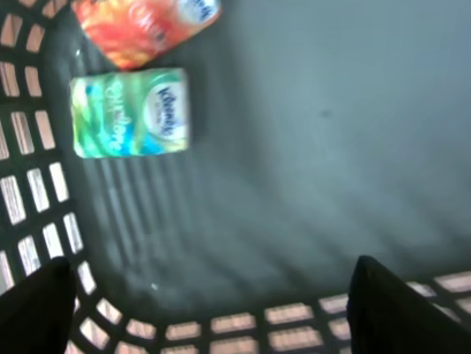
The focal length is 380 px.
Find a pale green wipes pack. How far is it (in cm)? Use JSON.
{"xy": [128, 105], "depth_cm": 23.0}
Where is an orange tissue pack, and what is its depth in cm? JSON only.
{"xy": [153, 4], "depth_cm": 20.7}
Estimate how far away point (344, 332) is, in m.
0.21
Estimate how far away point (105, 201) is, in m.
0.27
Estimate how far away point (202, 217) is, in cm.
26.4
